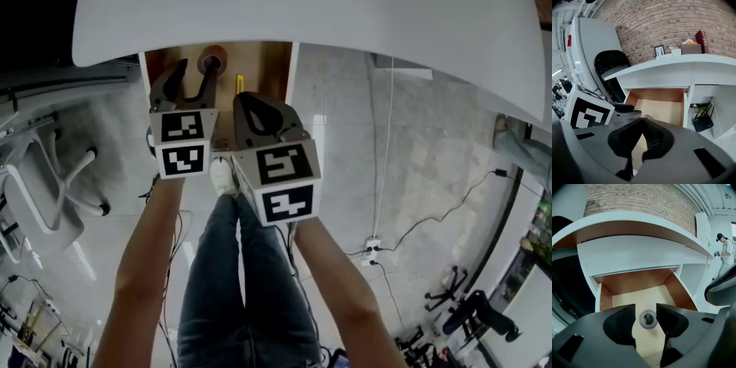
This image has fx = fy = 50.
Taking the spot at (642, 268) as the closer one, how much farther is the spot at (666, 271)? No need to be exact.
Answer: The extra depth of the spot at (666, 271) over the spot at (642, 268) is 4 cm.
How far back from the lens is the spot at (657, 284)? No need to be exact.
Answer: The estimated depth of the spot at (657, 284) from the camera is 26 cm.
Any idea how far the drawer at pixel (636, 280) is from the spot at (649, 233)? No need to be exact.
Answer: The direct distance between the drawer at pixel (636, 280) and the spot at (649, 233) works out to 14 cm.
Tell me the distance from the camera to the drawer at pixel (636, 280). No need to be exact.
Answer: The drawer at pixel (636, 280) is at a depth of 18 cm.
